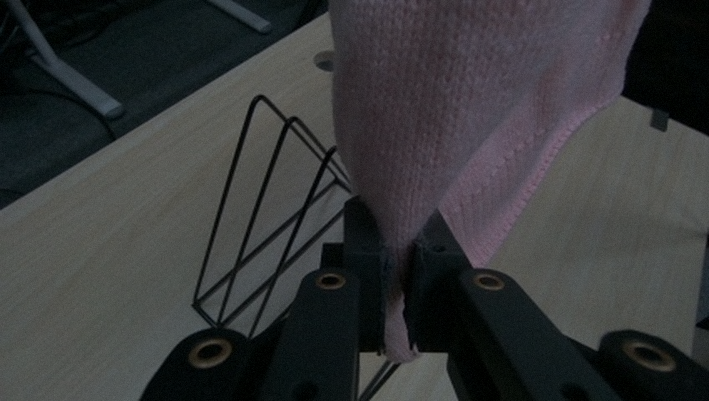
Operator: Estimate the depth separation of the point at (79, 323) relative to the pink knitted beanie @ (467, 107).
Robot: It's 0.220 meters farther away.
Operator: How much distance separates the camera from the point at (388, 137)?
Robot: 0.083 meters from the camera.
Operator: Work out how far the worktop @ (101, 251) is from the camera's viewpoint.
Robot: About 0.330 meters.
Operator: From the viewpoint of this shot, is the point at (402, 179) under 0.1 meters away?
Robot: Yes
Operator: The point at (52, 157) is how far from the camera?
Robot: The point at (52, 157) sits about 1.171 meters away.
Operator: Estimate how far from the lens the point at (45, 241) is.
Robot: That's 0.330 meters.
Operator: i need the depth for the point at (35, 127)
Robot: The depth is 1.222 meters.
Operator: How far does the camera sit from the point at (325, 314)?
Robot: 0.064 meters.
